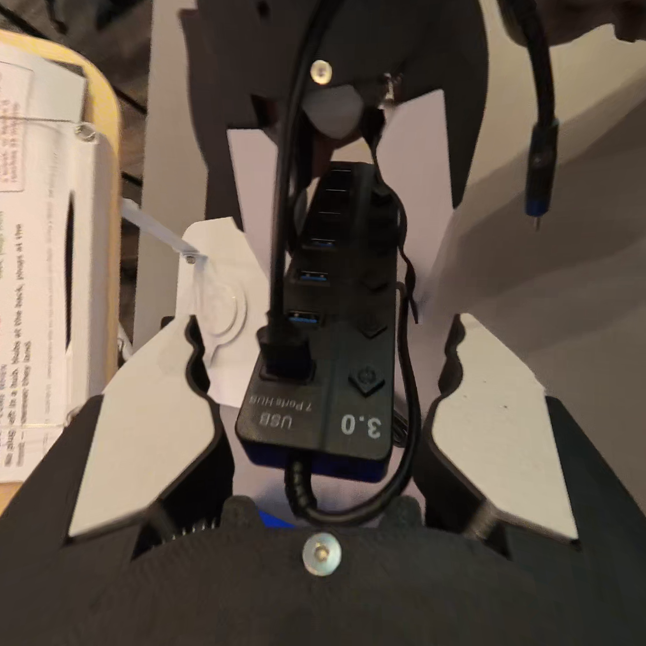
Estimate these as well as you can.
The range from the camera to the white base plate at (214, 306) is 38 centimetres.
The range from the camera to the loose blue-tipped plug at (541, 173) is 11 centimetres.
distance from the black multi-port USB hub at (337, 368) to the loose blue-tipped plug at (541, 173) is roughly 10 centimetres
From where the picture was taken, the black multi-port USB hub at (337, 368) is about 10 centimetres away.
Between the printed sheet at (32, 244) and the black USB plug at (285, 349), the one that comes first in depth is the black USB plug.
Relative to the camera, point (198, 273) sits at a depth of 40 centimetres.
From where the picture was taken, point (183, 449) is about 7 centimetres away.
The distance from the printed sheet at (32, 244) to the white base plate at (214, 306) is 19 centimetres.
